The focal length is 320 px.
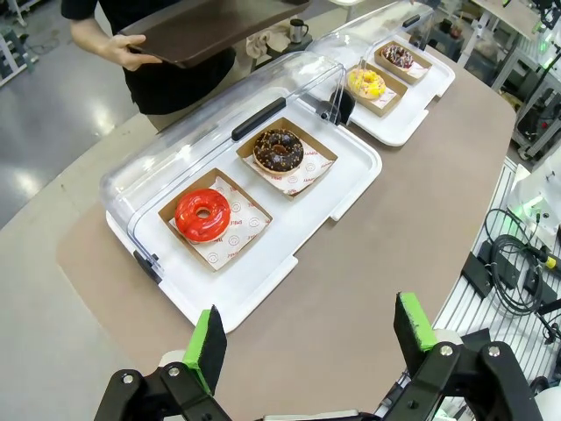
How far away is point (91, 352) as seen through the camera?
3.807ft

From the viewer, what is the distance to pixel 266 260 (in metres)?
0.504

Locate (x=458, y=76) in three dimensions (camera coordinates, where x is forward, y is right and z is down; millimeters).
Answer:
(826, 565, -437)

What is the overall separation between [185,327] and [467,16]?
5073 mm

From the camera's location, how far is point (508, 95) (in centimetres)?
208.2

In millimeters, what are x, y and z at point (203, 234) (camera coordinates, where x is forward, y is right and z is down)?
(481, -118, 30)

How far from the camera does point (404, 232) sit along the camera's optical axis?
1.835ft

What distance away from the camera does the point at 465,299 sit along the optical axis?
66.5cm

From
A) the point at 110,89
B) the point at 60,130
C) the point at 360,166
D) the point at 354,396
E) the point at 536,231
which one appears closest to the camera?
the point at 354,396

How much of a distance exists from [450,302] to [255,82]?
25.03 inches

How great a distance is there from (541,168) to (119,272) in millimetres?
1109

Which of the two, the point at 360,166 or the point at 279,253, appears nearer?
the point at 279,253

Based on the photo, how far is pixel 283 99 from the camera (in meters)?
0.401

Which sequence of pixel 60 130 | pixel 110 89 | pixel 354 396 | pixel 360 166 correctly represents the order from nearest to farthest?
pixel 354 396
pixel 360 166
pixel 60 130
pixel 110 89

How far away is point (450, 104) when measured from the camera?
74.7 cm

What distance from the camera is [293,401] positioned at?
0.417 m

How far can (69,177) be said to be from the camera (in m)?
1.544

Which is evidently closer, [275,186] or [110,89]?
[275,186]

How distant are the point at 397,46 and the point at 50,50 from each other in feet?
9.723

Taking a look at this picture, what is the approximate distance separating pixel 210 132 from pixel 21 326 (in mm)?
1575

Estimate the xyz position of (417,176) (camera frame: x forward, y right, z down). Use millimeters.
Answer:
(620, 288, -80)

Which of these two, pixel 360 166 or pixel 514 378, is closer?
pixel 514 378

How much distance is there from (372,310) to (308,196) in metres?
0.228
